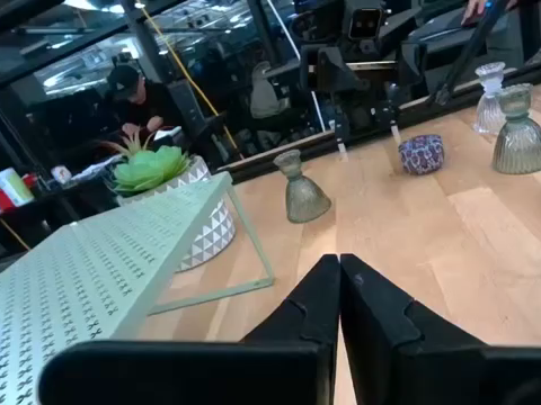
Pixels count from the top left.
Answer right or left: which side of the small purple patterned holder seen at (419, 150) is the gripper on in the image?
left
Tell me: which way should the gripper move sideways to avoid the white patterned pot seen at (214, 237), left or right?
right
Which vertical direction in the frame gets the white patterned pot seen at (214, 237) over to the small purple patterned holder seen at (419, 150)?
up
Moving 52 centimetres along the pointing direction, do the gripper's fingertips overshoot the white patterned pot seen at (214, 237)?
Yes
